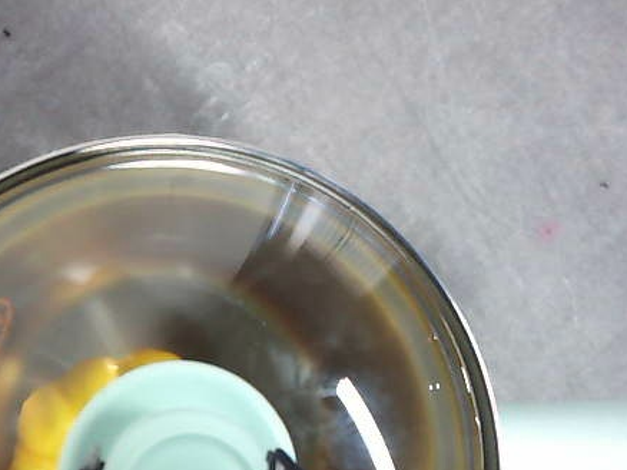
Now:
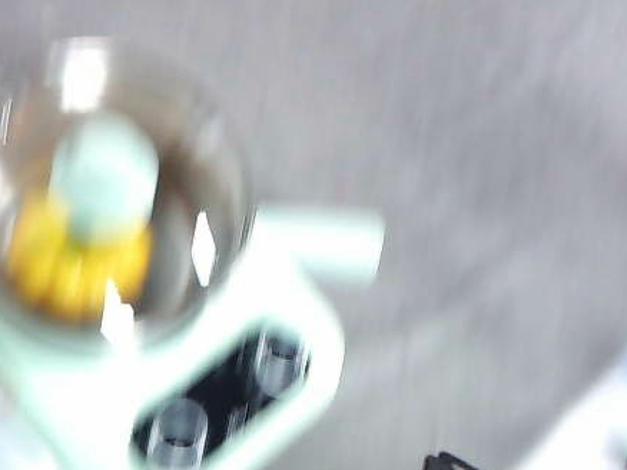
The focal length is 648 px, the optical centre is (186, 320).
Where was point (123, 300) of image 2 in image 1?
out of view
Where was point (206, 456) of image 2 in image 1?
out of view
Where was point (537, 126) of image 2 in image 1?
out of view
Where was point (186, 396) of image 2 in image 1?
out of view
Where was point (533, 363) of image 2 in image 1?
out of view
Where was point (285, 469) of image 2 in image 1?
out of view
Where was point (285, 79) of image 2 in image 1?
[448, 53]
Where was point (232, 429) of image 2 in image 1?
out of view
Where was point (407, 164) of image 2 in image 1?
out of view
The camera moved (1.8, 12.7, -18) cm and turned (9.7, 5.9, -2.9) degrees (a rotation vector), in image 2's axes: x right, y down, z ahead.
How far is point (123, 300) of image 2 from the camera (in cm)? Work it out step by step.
Same point in image 1: out of view, so can't triangulate
Depth by eye ~ 31.0 cm
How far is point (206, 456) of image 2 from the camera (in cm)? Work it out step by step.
Same point in image 1: out of view, so can't triangulate
Depth by eye ~ 38.5 cm
